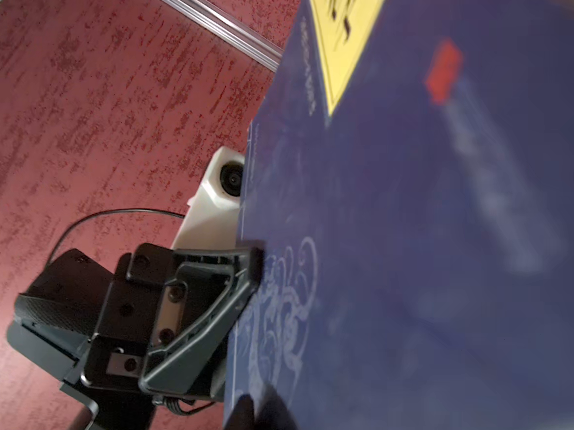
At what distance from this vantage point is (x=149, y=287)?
0.581 feet

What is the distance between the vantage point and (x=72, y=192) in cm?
60.3

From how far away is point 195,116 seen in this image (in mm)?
669

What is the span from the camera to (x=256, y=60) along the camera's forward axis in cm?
70.6

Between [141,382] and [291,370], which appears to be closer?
[291,370]

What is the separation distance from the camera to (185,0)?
2.171 ft

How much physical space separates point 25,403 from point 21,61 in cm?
56.5

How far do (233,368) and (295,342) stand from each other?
0.176 ft

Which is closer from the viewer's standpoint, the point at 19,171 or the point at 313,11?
the point at 313,11

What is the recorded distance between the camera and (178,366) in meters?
0.140

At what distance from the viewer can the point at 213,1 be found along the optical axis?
65.5 cm

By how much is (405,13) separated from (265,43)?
691 mm

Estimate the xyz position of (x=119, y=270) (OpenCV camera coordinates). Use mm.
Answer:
(-91, 29, 179)

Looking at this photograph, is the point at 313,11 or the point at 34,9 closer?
the point at 313,11

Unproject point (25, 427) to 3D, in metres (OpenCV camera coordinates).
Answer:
(-0.447, 0.340, 0.550)

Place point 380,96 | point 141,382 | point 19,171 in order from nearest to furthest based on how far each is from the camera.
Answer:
point 380,96 → point 141,382 → point 19,171

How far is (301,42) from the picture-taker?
0.410ft

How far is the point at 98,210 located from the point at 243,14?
1.451ft

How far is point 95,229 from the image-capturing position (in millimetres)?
605

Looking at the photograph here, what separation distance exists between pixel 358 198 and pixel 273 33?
677mm

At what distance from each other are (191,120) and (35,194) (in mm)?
305

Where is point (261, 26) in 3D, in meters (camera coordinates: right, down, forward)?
(-0.050, -0.342, 0.656)

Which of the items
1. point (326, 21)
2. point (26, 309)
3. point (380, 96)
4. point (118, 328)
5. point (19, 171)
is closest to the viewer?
point (380, 96)
